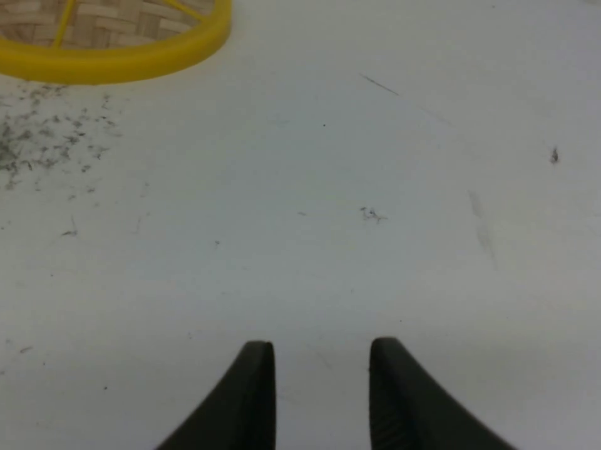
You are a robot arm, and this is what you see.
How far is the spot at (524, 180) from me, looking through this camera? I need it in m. It's 0.353 meters away.
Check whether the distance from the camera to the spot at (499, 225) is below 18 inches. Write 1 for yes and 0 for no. 1
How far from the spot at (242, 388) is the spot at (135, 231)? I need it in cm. They're about 21.3 centimeters apart.
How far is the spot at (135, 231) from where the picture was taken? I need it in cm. Looks like 29.0 centimeters.
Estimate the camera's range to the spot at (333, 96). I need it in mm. Somewhere near 405 millimeters.
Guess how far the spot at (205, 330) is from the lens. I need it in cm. About 25.0 centimeters from the camera.
